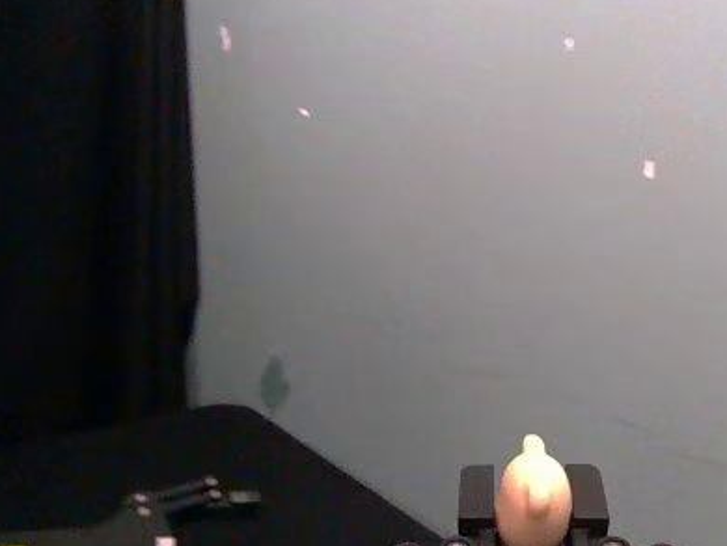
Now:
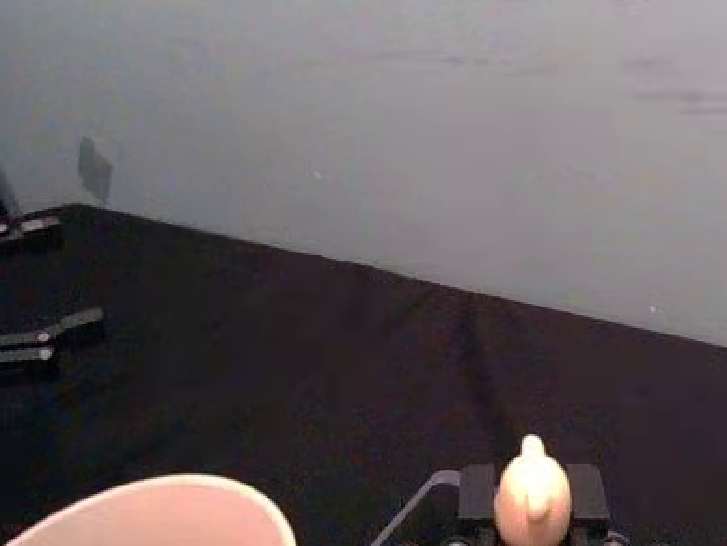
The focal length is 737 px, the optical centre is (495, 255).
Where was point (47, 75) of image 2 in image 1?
[265, 299]
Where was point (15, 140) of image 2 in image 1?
[217, 337]
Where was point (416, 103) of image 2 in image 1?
[582, 445]
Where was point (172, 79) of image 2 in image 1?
[369, 342]
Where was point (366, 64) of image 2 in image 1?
[545, 395]
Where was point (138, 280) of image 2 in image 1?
[284, 516]
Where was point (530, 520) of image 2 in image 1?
moved
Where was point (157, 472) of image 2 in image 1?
out of view
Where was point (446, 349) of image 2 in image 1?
out of view
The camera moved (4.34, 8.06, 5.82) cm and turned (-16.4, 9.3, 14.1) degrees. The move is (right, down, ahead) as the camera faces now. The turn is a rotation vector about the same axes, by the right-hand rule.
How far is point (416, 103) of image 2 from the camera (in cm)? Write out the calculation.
In image 1: (582, 445)
Lens distortion: small
With the camera's turn undone = (582, 445) rotated by (16.4, -9.3, -14.1) degrees = (478, 220)
Disparity in y = 220 − 103 = 117 px
Pixels from centre = 220 − 255 = -35 px
Depth = (focal length × move down − pixels from centre × move ahead) ÷ disparity = (737 × 8.06 − (-35) × 5.82) ÷ 117 = (5940.22 − (-203.7)) ÷ 117 = 6143.92 ÷ 117 = 52.5 cm
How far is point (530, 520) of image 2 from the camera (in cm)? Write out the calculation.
In image 1: it moved, so can't triangulate
Depth ≈ 14.0 cm
